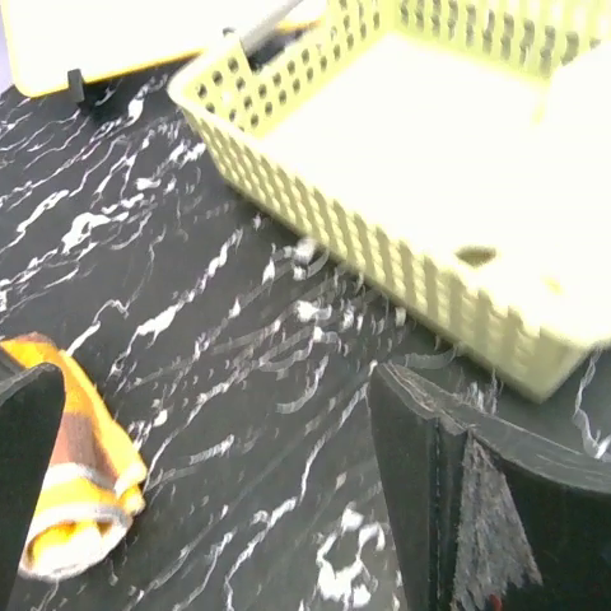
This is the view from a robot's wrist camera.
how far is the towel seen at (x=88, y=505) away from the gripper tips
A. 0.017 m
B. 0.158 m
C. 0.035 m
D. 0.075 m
B
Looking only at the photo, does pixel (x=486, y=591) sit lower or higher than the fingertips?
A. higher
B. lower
B
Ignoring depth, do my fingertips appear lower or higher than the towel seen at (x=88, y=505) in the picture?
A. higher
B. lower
A
